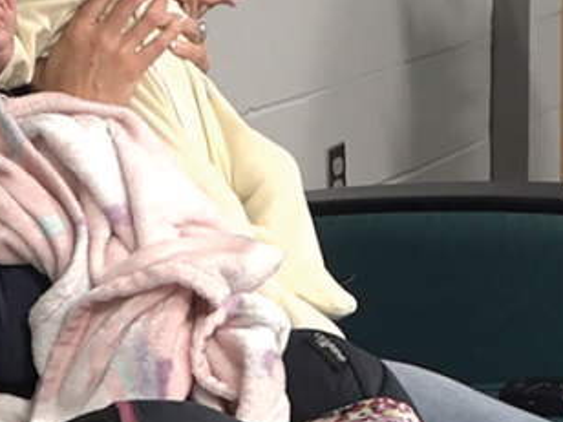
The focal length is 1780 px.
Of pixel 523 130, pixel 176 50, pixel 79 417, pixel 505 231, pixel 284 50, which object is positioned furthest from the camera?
pixel 523 130

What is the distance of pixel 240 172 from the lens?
5.66 ft

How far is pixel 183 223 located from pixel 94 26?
0.71ft

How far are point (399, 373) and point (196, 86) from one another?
356 mm

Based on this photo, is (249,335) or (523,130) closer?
(249,335)

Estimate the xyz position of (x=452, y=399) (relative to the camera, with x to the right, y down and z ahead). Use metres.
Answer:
(0.17, 0.19, 1.76)

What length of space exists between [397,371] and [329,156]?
3.96 feet

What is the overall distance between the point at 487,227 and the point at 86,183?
756mm

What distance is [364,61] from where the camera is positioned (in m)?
3.08

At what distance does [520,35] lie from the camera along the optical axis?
11.8 ft

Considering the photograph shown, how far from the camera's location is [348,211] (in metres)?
2.13

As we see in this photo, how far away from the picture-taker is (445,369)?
2.10 meters

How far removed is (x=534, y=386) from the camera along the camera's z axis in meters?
1.93

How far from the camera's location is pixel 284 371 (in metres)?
1.49

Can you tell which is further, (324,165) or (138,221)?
(324,165)

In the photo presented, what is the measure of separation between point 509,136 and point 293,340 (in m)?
2.16

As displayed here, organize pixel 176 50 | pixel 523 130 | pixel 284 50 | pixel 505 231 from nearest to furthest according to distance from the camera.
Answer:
1. pixel 176 50
2. pixel 505 231
3. pixel 284 50
4. pixel 523 130

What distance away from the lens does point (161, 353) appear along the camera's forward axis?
137cm

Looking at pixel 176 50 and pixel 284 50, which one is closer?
pixel 176 50

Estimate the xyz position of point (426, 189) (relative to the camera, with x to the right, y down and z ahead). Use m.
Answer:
(0.17, -0.03, 2.13)

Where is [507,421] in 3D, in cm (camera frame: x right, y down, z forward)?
(22, 20, 172)

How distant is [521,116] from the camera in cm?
366

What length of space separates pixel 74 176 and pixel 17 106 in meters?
0.09
